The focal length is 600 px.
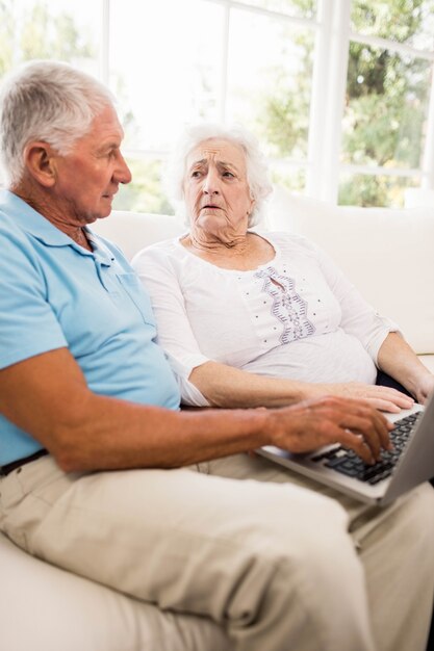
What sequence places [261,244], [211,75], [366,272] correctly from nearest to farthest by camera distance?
[261,244], [366,272], [211,75]

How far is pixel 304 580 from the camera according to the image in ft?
2.34

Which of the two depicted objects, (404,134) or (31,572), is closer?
(31,572)

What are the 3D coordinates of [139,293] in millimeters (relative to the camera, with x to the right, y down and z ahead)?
(-172, -71, 1344)

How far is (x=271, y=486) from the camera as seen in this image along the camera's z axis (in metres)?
0.84

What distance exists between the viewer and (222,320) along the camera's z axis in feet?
4.80

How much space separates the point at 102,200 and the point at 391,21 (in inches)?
120

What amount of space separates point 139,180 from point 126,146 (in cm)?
57

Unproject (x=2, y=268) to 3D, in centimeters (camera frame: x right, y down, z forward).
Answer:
(-34, -9, 96)

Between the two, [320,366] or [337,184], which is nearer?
[320,366]

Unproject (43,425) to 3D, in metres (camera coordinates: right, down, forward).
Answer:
(-0.26, 0.15, 0.89)

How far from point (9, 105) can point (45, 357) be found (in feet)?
1.70

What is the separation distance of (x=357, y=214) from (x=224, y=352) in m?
0.94

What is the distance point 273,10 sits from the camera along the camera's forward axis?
304 centimetres

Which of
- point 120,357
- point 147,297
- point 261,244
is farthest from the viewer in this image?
point 261,244

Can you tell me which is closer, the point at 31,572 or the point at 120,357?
the point at 31,572

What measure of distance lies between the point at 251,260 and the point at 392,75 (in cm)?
256

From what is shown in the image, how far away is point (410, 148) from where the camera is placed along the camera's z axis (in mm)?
3820

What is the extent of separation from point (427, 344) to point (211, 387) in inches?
44.6

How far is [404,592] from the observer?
3.04ft

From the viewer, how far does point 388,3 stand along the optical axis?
11.5 ft

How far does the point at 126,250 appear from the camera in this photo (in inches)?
66.4

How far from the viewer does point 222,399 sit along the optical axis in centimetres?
133
